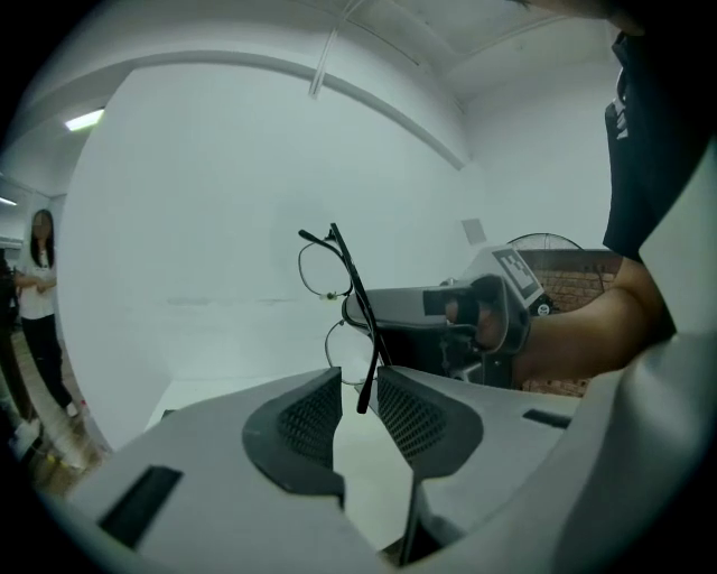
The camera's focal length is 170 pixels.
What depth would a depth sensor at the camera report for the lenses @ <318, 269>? approx. 25.2 inches
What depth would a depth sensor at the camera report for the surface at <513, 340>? approx. 4.0 inches
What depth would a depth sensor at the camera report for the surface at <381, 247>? approx. 31.1 inches
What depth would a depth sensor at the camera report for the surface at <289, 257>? approx. 22.9 inches
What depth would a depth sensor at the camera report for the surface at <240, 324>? approx. 19.8 inches
